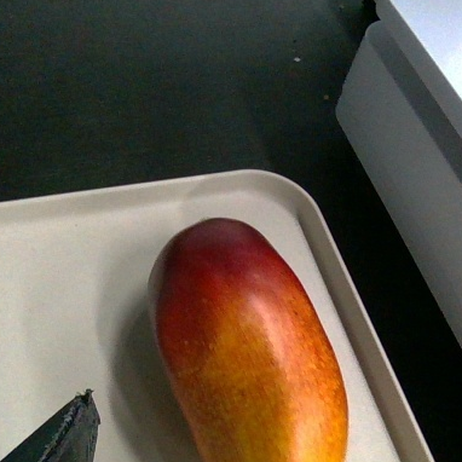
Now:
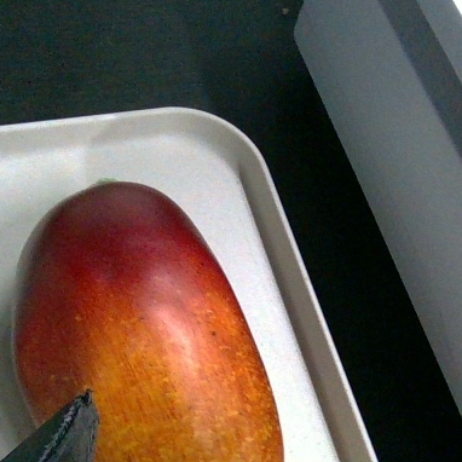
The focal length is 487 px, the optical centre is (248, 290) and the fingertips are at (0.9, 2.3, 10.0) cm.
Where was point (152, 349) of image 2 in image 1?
[256, 320]
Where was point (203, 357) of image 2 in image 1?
[290, 327]
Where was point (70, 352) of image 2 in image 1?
[199, 324]
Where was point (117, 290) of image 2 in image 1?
[230, 283]
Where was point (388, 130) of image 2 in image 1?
[413, 179]
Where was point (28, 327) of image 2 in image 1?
[166, 311]
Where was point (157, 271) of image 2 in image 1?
[255, 271]
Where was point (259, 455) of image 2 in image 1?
[331, 398]
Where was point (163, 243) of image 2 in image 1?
[256, 253]
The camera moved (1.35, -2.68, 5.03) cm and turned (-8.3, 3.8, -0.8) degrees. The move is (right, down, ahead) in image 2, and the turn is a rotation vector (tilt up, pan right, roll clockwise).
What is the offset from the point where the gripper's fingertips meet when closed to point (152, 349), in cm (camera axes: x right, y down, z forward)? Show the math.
In image 1: (256, 320)
Lens distortion: small
With the camera's turn undone = (256, 320) rotated by (8.3, -3.8, 0.8) degrees = (224, 249)
Shift in y = 249 - 349 = -100 px
Pixels from centre = 249 - 290 = -41 px
Depth = (focal length * move down - pixels from centre * move ahead) / shift = (487 * (-2.68) - (-41) * 5.03) / (-100) = (-1305.16 - (-206.23)) / (-100) = -1098.93 / (-100) = 11.0 cm
Right of the camera = (x - centre x) * depth / focal length = (152 - 248) * 11.0 / 487 = -2.2 cm
Down from the camera = (y - centre y) * depth / focal length = (349 - 290) * 11.0 / 487 = 1.3 cm
Offset = (right, down, depth) - fingertips = (-2.2, 1.3, 11.0) - (0.9, 2.3, 10.0) = (-3.1, -1.0, 1.0) cm
Between the fingers? maybe
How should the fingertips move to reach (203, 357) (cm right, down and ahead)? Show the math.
In image 1: (290, 327)
Lens distortion: small
With the camera's turn undone = (290, 327) rotated by (8.3, -3.8, 0.8) degrees = (258, 257)
Shift in y = 257 - 357 = -100 px
Pixels from centre = 257 - 290 = -33 px
Depth = (focal length * move down - pixels from centre * move ahead) / shift = (487 * (-2.68) - (-33) * 5.03) / (-100) = (-1305.16 - (-165.99)) / (-100) = -1139.17 / (-100) = 11.4 cm
Right of the camera = (x - centre x) * depth / focal length = (203 - 248) * 11.4 / 487 = -1.1 cm
Down from the camera = (y - centre y) * depth / focal length = (357 - 290) * 11.4 / 487 = 1.6 cm
Offset = (right, down, depth) - fingertips = (-1.1, 1.6, 11.4) - (0.9, 2.3, 10.0) = (-2.0, -0.7, 1.4) cm
Between the fingers? no
